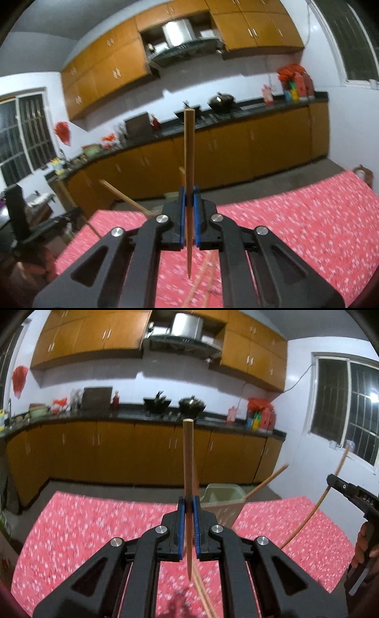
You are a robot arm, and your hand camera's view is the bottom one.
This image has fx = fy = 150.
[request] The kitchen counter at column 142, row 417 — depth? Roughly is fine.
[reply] 129 centimeters.
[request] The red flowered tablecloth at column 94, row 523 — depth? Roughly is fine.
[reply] 32 centimeters.
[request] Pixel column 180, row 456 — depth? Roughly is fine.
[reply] 150 centimeters.
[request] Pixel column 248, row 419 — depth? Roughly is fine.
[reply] 198 centimeters.
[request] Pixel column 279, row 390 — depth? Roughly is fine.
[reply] 172 centimeters.
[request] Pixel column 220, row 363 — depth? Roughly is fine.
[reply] 138 centimeters.
